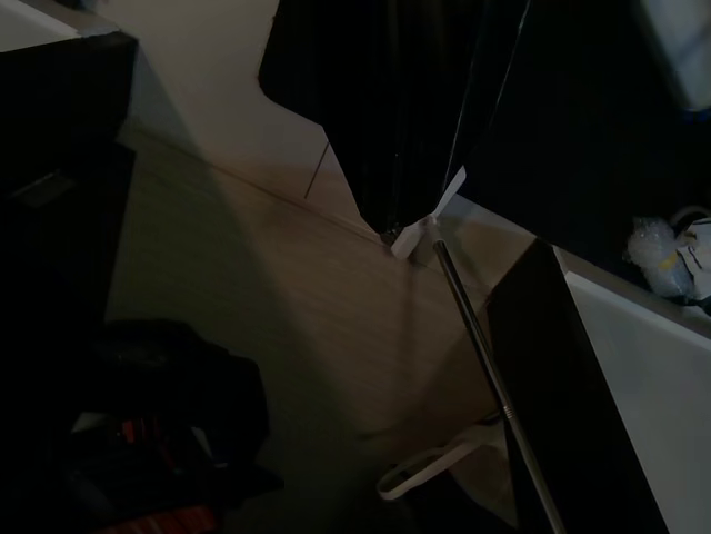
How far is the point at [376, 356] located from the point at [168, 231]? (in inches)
20.7

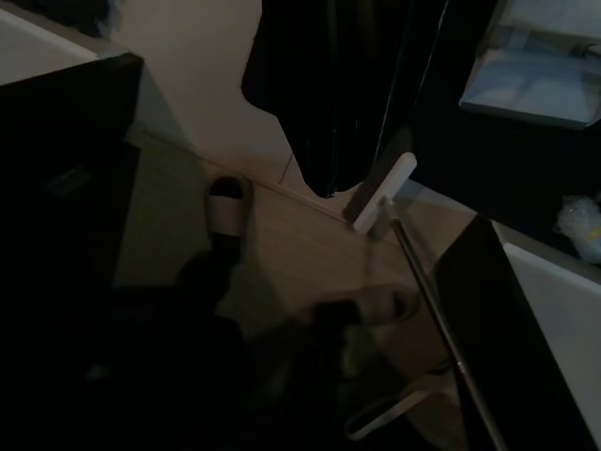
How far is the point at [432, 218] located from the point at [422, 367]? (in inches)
18.4

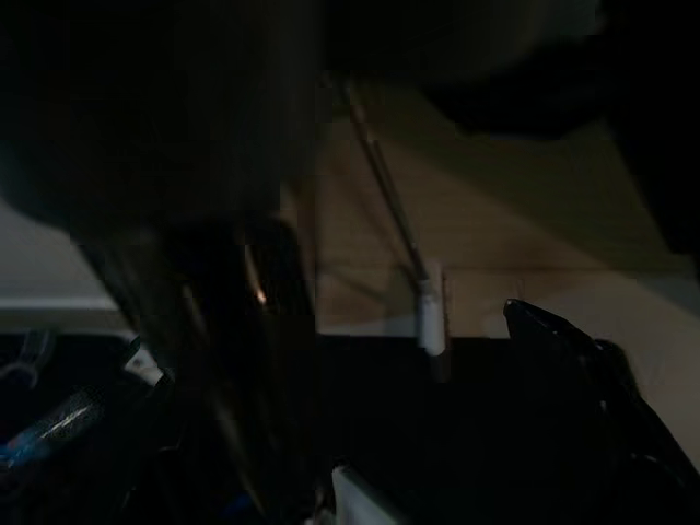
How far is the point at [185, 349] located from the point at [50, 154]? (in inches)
1.3

